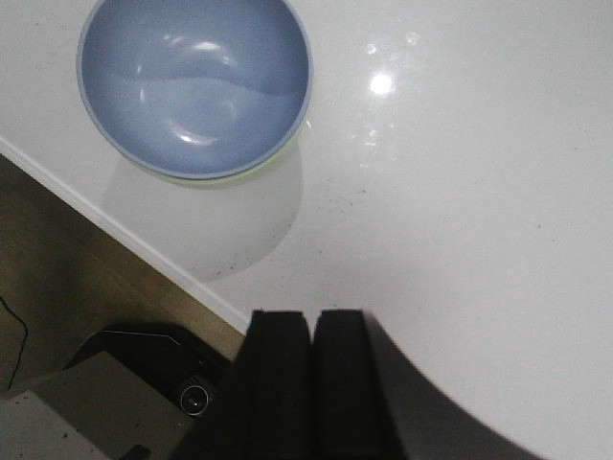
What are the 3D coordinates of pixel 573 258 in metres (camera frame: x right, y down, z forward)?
(0.177, 0.026, 0.312)

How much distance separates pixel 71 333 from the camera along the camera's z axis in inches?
41.28

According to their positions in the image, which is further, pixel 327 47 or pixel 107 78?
pixel 327 47

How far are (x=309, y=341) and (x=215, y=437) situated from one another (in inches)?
1.30

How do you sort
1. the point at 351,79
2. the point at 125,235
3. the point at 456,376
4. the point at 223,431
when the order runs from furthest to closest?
the point at 351,79 → the point at 125,235 → the point at 456,376 → the point at 223,431

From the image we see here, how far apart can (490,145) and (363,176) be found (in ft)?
0.306

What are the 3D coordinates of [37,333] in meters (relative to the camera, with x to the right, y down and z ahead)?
(-0.587, 0.254, 1.052)

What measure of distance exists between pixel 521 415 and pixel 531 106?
0.690 feet

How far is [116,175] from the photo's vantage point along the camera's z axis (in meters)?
0.340

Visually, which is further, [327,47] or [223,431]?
[327,47]

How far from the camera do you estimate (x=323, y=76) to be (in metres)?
0.358

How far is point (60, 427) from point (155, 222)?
0.391m

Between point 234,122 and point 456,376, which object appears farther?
point 234,122

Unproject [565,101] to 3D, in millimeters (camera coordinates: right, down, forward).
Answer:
(190, -85, 345)

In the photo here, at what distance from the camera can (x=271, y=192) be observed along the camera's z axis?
333mm

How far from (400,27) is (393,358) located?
33.3 centimetres

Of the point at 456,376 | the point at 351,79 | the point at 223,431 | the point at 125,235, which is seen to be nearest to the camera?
the point at 223,431

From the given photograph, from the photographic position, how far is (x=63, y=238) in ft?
3.651

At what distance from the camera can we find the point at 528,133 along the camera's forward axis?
0.339 meters

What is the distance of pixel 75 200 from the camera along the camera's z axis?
33.8 centimetres

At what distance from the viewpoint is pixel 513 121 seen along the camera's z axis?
0.342 metres

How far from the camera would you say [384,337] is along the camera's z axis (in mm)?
99

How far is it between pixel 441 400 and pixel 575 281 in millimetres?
274
